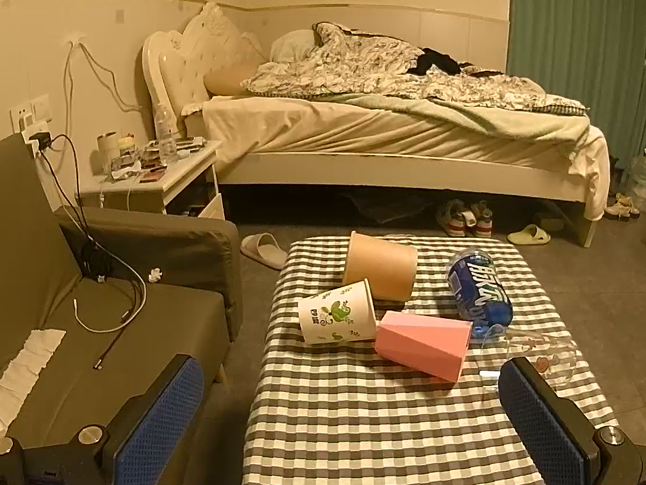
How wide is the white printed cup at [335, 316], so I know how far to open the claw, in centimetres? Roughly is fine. That'd be about 8 cm.
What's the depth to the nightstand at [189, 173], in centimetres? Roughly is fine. Its depth is about 111 cm.
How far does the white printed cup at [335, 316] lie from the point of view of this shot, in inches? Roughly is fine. 15 in from the camera.
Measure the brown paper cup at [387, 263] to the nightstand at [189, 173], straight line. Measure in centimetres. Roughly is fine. Straight line: 94 cm.
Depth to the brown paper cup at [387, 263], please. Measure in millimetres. Depth: 433 mm.
